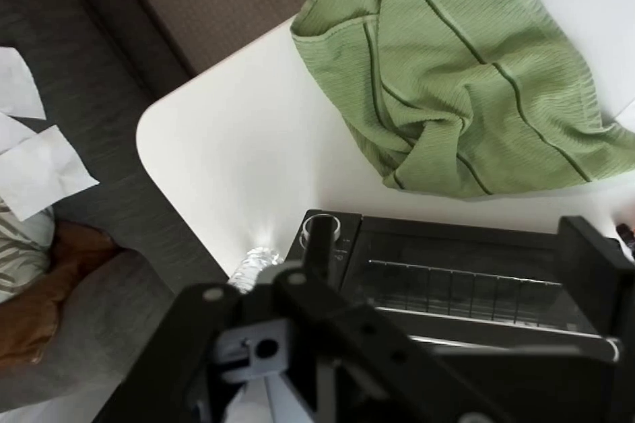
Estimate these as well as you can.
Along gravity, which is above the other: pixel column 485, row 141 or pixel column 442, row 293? Pixel column 442, row 293.
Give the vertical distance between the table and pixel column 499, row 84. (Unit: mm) 26mm.
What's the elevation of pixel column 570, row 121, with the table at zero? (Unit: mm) 31mm.
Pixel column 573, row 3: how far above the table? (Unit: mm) 0mm.
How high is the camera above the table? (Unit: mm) 511mm.
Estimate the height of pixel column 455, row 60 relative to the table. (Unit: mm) 18mm.
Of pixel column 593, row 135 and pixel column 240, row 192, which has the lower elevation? Pixel column 240, row 192.
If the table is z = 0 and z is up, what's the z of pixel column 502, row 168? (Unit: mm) 21mm.
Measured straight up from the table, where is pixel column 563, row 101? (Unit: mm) 32mm.
